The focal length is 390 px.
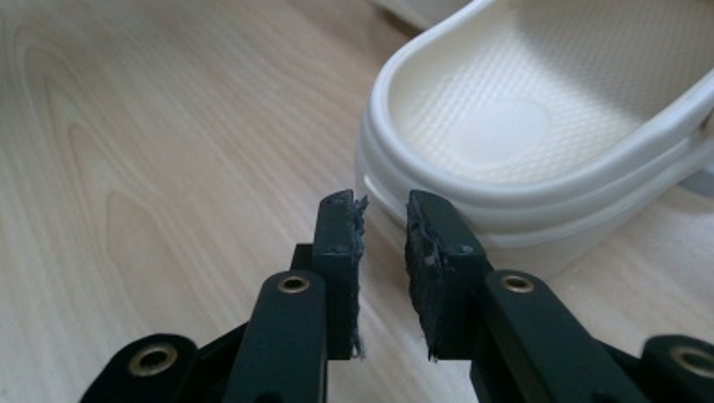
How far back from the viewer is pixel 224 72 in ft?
0.729

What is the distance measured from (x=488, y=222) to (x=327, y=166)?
0.102 m

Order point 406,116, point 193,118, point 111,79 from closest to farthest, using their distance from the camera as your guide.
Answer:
point 406,116, point 193,118, point 111,79

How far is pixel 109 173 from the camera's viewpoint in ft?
0.619

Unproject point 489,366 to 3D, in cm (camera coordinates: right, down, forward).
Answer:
(2.4, 2.9, 6.9)

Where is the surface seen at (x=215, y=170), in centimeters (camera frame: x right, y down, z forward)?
(-6.8, -1.5, 18.6)

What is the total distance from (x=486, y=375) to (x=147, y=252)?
0.149 m

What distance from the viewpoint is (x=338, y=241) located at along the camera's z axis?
0.079m

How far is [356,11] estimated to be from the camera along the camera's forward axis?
0.245 metres

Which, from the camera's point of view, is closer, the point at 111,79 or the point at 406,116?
the point at 406,116

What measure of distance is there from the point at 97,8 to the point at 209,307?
242mm

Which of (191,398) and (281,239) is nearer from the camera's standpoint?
(191,398)

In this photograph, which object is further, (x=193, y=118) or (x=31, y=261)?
(x=193, y=118)

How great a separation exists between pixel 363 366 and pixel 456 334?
7.1cm

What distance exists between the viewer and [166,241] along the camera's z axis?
16.7 centimetres

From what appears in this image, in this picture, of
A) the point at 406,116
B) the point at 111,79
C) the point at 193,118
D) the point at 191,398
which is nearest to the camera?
the point at 191,398

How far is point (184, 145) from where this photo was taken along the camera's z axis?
0.195m

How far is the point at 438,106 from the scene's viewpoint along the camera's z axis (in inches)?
5.35

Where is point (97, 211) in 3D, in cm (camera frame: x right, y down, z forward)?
(-12.1, 0.5, 17.8)

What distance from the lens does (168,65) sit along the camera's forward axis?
0.229 metres

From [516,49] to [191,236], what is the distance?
6.08 inches

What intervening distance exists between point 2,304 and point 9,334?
15 millimetres

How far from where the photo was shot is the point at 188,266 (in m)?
0.161
